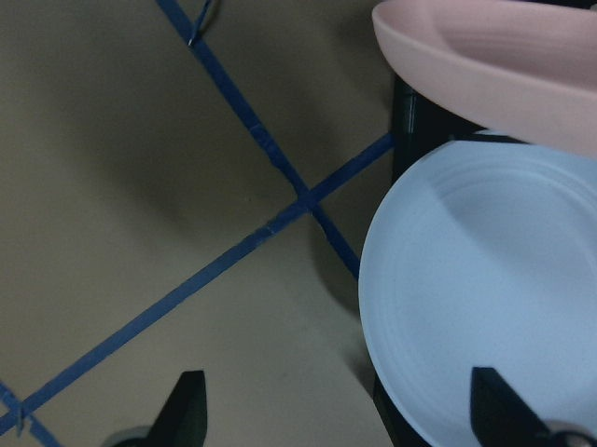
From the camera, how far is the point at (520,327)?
10.4 inches.

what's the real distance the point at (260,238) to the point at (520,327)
6.6 inches.

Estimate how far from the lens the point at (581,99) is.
5.1 inches.

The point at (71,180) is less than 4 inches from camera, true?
No.

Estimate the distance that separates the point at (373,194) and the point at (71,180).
7.0 inches.

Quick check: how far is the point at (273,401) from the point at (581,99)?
9.2 inches.

